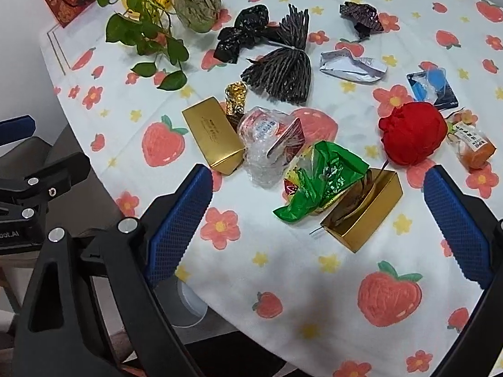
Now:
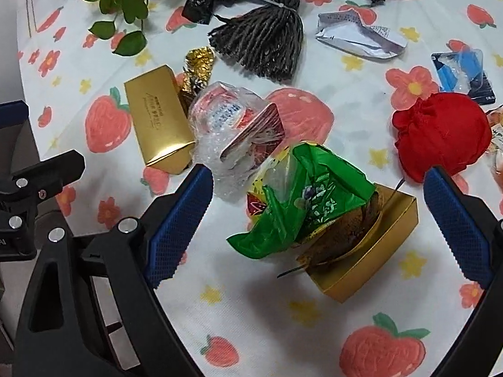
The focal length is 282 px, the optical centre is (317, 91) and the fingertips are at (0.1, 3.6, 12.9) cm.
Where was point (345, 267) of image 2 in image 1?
[354, 223]
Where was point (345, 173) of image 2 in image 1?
[349, 157]
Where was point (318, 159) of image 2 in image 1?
[332, 149]
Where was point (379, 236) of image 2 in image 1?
[374, 198]
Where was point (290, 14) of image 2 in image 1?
[300, 54]
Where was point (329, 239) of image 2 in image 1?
[342, 204]
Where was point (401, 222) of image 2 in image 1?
[388, 189]
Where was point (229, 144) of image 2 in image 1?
[272, 146]
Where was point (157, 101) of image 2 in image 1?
[212, 122]
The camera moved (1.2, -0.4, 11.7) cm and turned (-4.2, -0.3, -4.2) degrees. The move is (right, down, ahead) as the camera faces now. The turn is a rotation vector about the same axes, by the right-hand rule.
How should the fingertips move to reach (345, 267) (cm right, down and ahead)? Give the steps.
Same point in image 1: (354, 223)
Lens distortion: too large to triangulate
Depth ~ 16.7 cm
Right of the camera ~ 1.9 cm
Down from the camera ~ 12.2 cm
From the fingertips = (right, down, depth) - fingertips = (1.9, 12.2, 16.7) - (0.1, 3.6, 12.9) = (1.8, 8.6, 3.8) cm
Is that point where the fingertips would close? no
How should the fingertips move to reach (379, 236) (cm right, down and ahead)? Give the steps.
Same point in image 1: (374, 198)
Lens distortion: too large to triangulate
Depth ~ 18.0 cm
Right of the camera ~ 4.4 cm
Down from the camera ~ 10.5 cm
From the fingertips = (right, down, depth) - fingertips = (4.4, 10.5, 18.0) - (0.1, 3.6, 12.9) = (4.3, 6.9, 5.1) cm
Is that point where the fingertips would close? no
